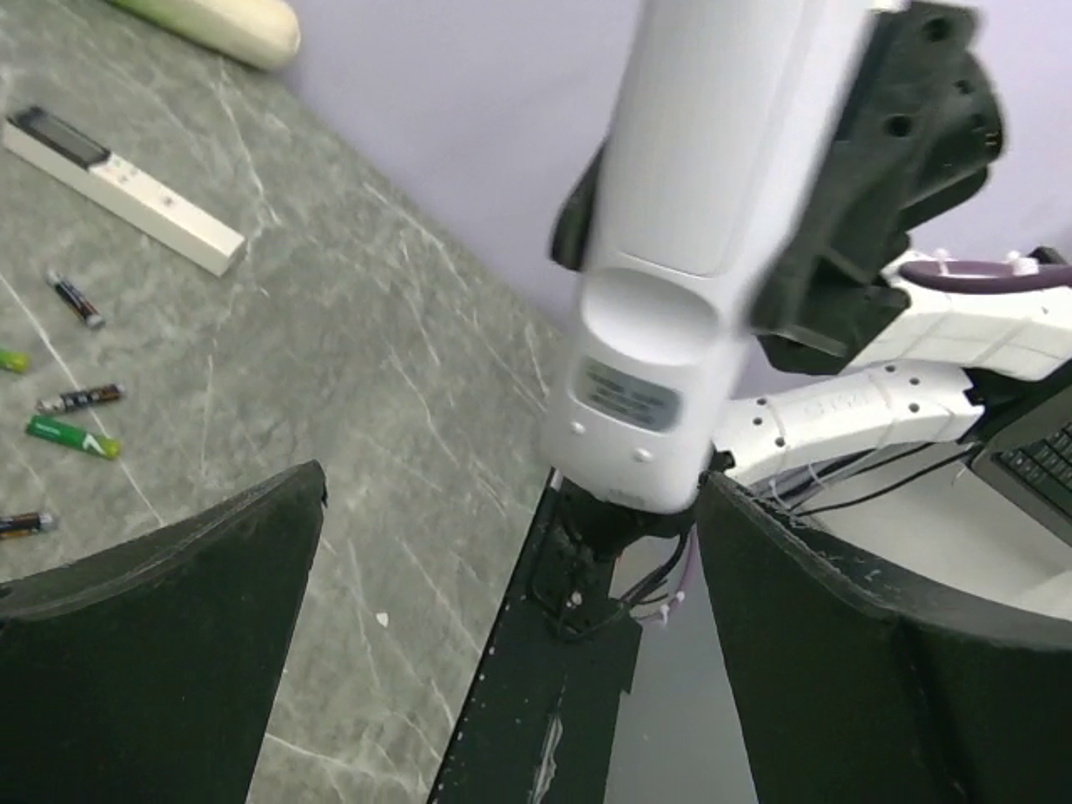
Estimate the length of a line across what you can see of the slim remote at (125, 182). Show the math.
Physical size ≈ 3.6 cm
Edge pixels: (108, 210), (136, 166)
Size in pixels = sqrt((136 - 108)^2 + (210 - 166)^2) = 52 px
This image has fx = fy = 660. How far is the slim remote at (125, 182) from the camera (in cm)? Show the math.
Distance from the camera = focal length * physical size / size in pixels = 660 * 3.6 / 52 = 45.7 cm
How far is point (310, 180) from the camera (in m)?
0.617
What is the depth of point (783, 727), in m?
0.102
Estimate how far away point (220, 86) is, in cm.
60.8
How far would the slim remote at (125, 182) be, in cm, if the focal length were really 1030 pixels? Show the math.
Distance from the camera = focal length * physical size / size in pixels = 1030 * 3.6 / 52 = 71.3 cm
